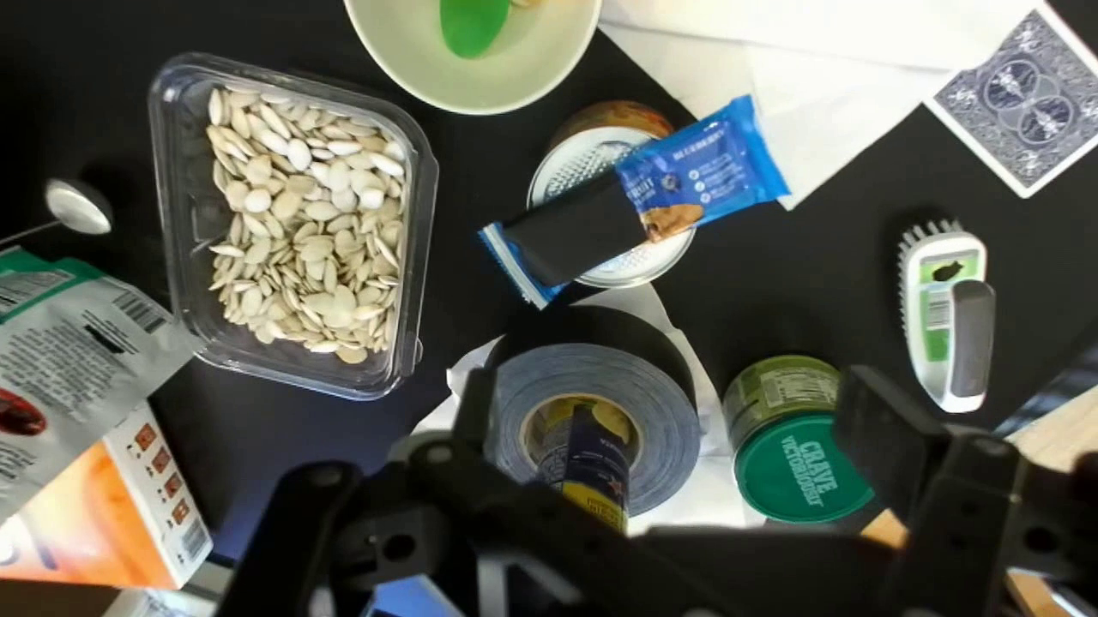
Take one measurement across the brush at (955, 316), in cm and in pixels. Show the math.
True size ≈ 5.2 cm
Edge pixels: (901, 321), (993, 313)
Size in the image = √((993 - 901)² + (321 - 313)²) = 92 px
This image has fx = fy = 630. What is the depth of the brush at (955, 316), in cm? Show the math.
Depth = focal length × true size / size in the image = 630 × 5.2 / 92 = 35.6 cm
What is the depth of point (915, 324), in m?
0.361
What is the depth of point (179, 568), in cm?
52.4
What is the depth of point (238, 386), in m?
0.483
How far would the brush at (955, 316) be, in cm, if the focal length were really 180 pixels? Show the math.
Depth = focal length × true size / size in the image = 180 × 5.2 / 92 = 10.2 cm
